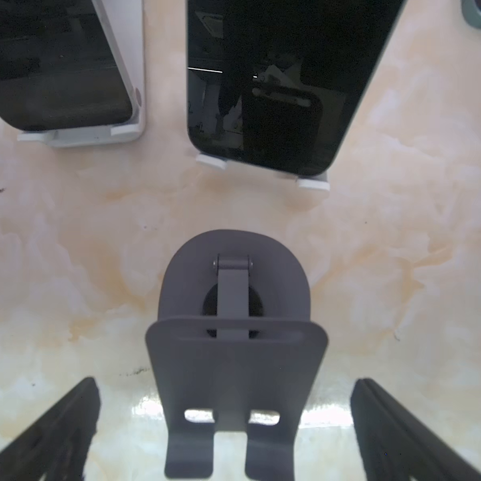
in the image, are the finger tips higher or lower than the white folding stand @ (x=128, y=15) lower
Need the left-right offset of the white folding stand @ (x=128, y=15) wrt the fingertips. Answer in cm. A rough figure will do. left 6 centimetres
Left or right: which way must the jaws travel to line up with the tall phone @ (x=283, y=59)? right
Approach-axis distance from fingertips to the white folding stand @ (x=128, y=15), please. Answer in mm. ~149 millimetres
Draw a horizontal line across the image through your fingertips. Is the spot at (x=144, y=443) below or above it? below
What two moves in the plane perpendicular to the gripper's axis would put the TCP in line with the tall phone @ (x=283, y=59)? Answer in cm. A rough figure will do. right 2 centimetres, up 10 centimetres
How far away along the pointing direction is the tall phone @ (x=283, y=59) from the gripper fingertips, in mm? ~55 millimetres
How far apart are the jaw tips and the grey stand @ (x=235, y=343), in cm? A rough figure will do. ~2 centimetres
